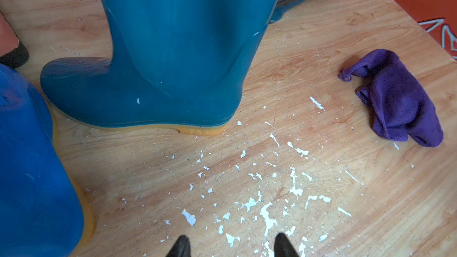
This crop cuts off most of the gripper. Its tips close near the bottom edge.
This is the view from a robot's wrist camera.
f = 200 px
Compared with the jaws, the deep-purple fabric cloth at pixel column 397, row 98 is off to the right.
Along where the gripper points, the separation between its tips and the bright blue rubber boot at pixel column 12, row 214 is 3.1 cm.
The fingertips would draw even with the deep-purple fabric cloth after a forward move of 24.0 cm.
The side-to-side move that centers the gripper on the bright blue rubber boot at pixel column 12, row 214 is 13.8 cm left.
